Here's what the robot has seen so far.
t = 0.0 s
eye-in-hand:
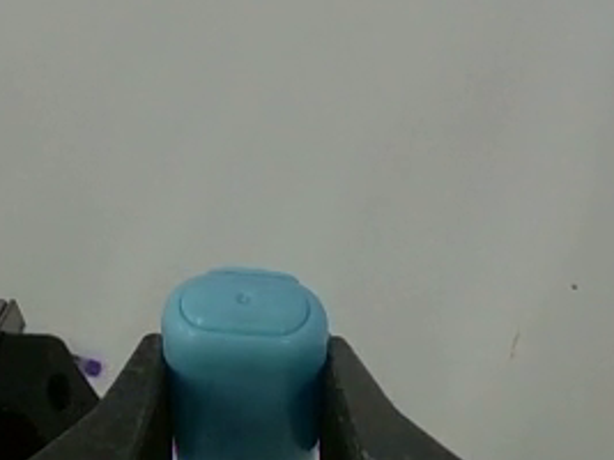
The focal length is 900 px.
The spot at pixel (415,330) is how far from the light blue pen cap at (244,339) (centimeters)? 37.2 centimetres
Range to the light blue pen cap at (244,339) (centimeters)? 12.2 centimetres
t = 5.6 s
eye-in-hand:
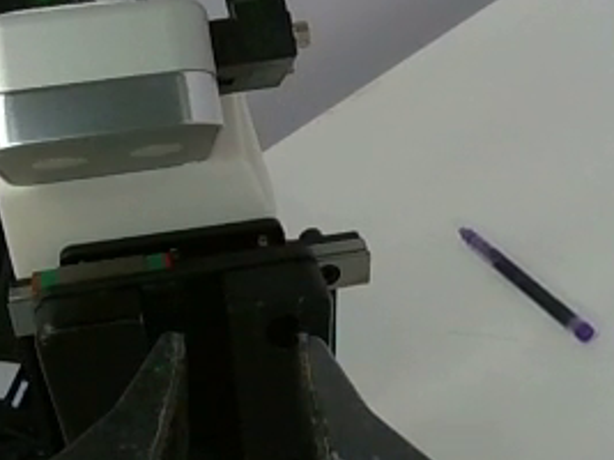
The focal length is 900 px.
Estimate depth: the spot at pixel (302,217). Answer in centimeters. 65.2 centimetres
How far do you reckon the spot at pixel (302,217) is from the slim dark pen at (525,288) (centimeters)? 18.7 centimetres
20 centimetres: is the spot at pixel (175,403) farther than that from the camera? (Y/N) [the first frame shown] N
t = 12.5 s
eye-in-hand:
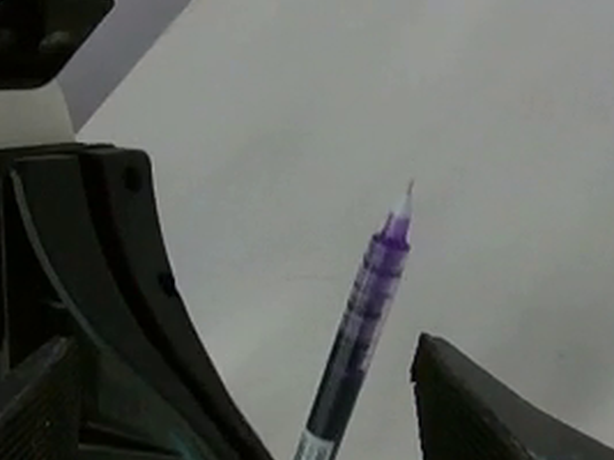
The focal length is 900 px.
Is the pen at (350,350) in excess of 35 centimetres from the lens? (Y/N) N
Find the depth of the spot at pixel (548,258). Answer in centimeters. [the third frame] 39.8 centimetres
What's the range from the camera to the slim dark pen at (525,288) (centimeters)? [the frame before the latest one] 52.3 centimetres
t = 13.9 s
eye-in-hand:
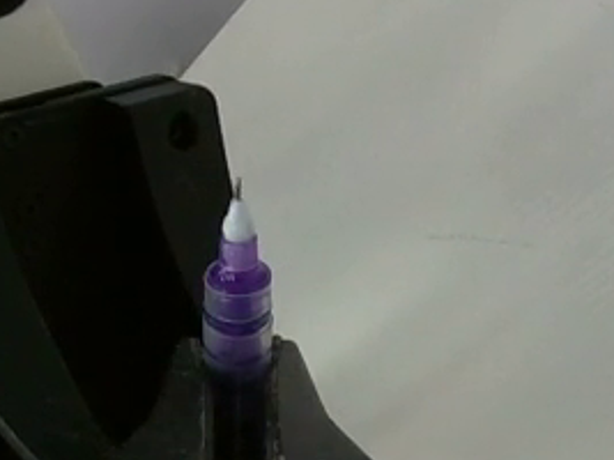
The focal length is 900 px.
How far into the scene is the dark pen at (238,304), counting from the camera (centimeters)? 12.0 centimetres
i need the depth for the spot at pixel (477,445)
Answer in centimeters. 37.2 centimetres
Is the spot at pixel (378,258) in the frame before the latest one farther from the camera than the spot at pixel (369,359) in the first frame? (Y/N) N
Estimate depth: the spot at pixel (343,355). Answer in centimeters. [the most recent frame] 43.7 centimetres
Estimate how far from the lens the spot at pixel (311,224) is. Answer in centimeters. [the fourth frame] 48.3 centimetres
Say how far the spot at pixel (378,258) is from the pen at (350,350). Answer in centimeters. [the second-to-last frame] 2.2 centimetres
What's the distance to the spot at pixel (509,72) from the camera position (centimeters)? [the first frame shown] 55.5 centimetres
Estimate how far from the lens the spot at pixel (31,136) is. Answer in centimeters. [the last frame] 17.1 centimetres
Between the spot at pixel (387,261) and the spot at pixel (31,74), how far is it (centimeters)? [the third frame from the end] 45.6 centimetres
